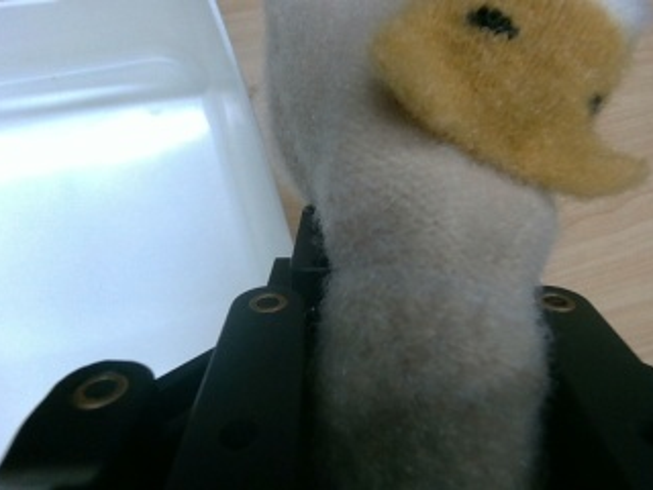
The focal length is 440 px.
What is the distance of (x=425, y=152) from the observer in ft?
0.233

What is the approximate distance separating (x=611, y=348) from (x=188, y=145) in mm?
259

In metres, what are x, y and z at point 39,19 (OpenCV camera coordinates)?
(-0.169, -0.133, 0.272)

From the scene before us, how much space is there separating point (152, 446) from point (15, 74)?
28.4cm

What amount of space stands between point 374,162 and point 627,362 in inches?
1.95

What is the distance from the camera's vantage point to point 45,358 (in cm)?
25.2

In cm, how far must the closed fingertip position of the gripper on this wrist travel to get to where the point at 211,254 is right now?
18.4

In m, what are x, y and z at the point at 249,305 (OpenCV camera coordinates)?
(-0.014, 0.011, 0.081)

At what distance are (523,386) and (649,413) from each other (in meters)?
0.015

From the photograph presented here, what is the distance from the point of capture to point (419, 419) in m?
0.060

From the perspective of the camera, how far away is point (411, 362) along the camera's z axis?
0.204 ft

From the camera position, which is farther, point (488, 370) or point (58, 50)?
point (58, 50)

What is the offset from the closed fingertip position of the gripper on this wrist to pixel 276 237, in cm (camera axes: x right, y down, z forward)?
(-4.3, 0.0, 17.3)

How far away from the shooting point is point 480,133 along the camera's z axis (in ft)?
0.229

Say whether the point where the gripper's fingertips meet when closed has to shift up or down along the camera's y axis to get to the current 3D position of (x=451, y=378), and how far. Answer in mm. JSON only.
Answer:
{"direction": "down", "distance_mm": 23}

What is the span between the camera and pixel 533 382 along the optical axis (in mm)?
61

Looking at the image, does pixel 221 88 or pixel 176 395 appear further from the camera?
pixel 221 88

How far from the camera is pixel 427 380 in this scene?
6.1 cm

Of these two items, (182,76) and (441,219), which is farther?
(182,76)

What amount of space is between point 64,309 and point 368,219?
242 millimetres

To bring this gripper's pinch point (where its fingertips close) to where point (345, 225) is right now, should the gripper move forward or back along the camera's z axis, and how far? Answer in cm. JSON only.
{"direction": "back", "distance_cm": 3.1}

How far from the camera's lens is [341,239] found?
76 mm

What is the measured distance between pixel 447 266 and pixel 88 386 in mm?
55

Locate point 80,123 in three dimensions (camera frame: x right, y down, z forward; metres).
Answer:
(-0.144, -0.071, 0.269)

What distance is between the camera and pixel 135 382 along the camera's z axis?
65 millimetres
